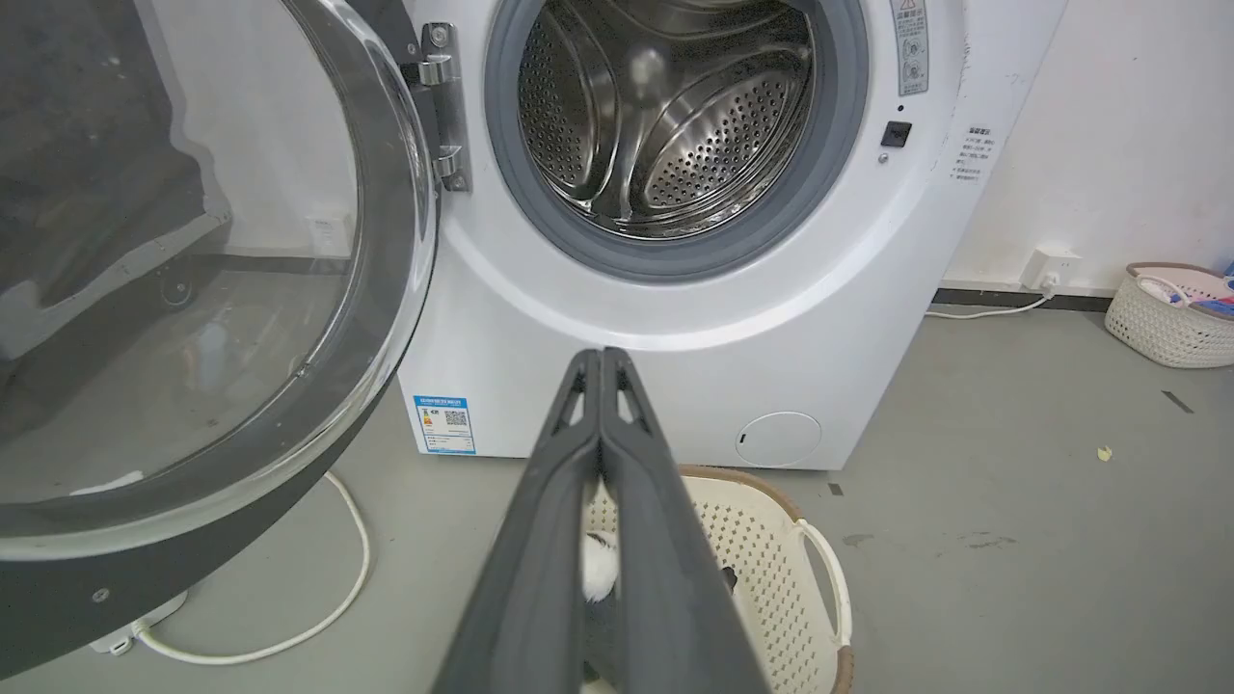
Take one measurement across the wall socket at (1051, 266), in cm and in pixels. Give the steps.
True size ≈ 10.7 cm
Endpoints: (1039, 290), (1061, 247)
Size in pixels = sqrt((1061 - 1039)^2 + (290 - 247)^2) = 48 px
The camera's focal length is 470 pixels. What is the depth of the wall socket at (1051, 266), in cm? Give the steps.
Distance from the camera = focal length * true size / size in pixels = 470 * 10.7 / 48 = 104.8 cm
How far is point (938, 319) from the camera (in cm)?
108.0
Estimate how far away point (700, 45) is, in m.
0.70
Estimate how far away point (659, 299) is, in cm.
52.9
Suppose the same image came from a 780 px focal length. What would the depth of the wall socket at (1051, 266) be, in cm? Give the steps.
Distance from the camera = focal length * true size / size in pixels = 780 * 10.7 / 48 = 173.9 cm
